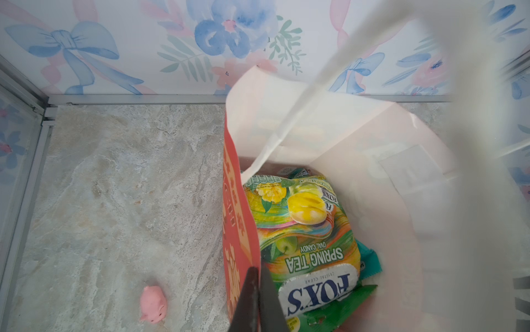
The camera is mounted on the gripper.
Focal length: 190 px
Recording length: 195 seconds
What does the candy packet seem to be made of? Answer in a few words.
Shiny plastic film
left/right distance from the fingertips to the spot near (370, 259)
right by 12.5 cm
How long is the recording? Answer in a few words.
195 seconds
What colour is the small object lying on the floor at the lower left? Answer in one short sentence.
It is pink.
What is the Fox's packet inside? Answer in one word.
Bag
